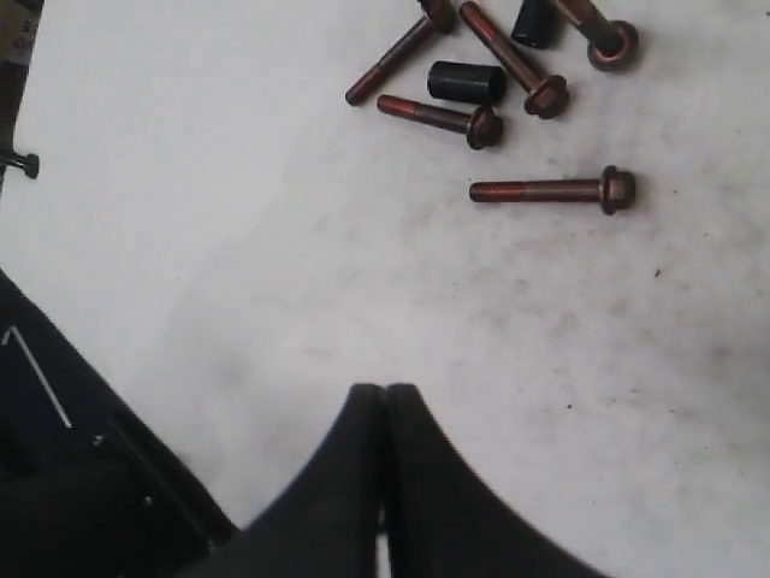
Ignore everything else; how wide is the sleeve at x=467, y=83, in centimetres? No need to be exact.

Roughly 2 cm.

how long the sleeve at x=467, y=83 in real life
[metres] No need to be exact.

Roughly 0.04 m.

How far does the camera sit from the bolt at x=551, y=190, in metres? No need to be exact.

Roughly 0.26 m.

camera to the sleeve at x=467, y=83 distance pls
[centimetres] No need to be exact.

Roughly 27 cm.

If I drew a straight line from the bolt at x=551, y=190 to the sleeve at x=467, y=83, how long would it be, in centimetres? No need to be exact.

Roughly 6 cm.

